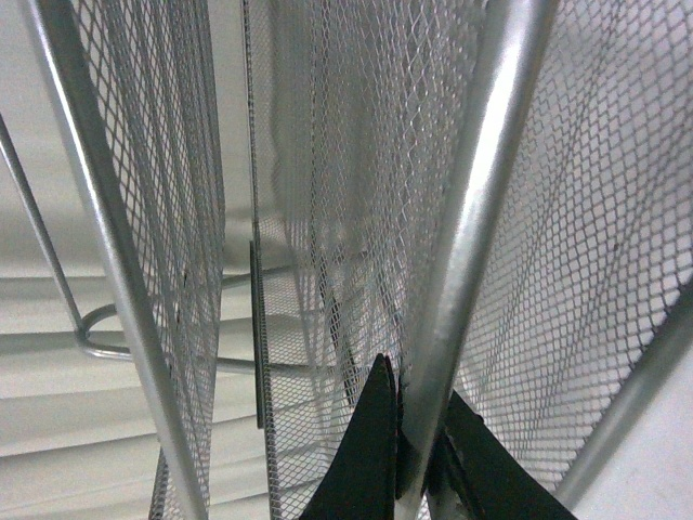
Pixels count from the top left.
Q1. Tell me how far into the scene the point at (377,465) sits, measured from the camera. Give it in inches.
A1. 2.6 inches

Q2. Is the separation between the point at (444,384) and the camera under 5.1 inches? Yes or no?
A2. Yes

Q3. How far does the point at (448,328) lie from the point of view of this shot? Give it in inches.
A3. 2.8 inches

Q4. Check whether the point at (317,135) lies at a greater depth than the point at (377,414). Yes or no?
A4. Yes

